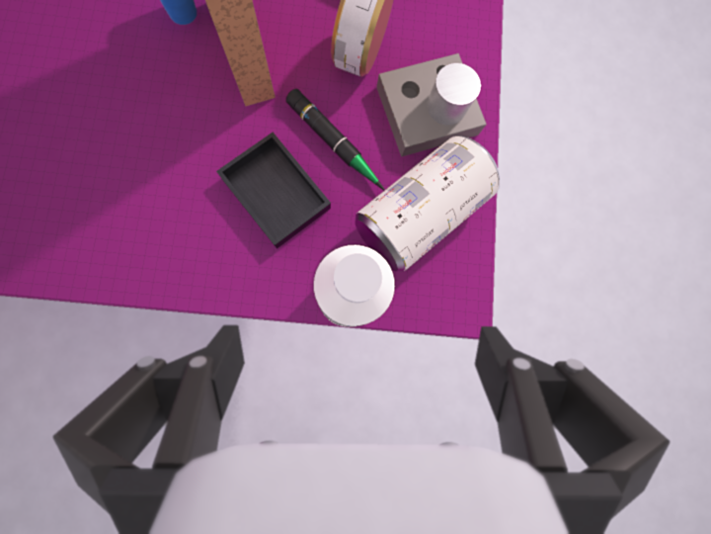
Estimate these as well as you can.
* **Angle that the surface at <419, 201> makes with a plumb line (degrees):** 85
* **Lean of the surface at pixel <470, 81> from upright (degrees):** 90
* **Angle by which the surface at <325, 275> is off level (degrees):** 60
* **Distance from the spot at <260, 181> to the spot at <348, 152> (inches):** 3.5
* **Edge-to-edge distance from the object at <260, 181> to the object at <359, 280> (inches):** 1.9
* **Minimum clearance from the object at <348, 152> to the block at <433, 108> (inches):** 1.4
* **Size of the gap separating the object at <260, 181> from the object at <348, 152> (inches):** 1.3
